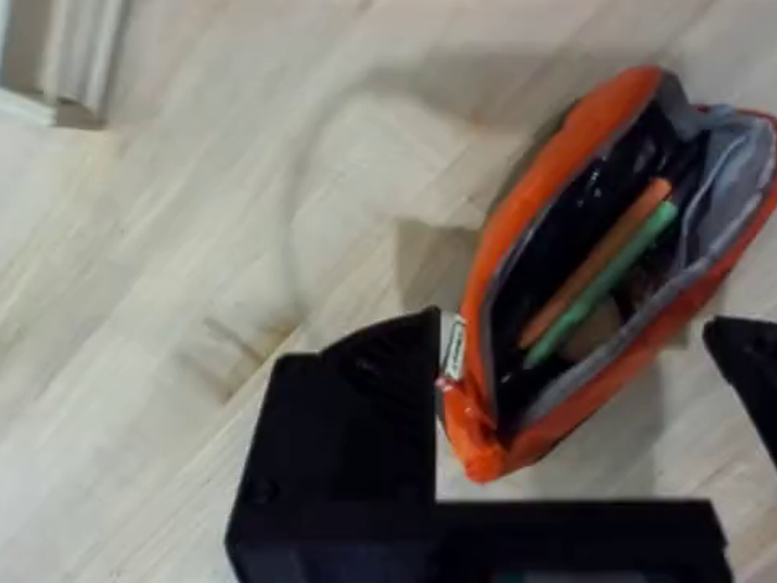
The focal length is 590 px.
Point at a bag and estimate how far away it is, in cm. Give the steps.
Location: (701, 156)
Edges: (455, 448), (713, 107)
Size in the image = √((713 - 455)² + (448 - 107)²) = 428 px
Physical size ≈ 22.0 cm
Depth = focal length · physical size / size in the image = 590 · 22.0 / 428 = 30.3 cm
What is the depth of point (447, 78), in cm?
33.4
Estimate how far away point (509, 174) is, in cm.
34.1
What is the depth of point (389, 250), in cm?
35.3
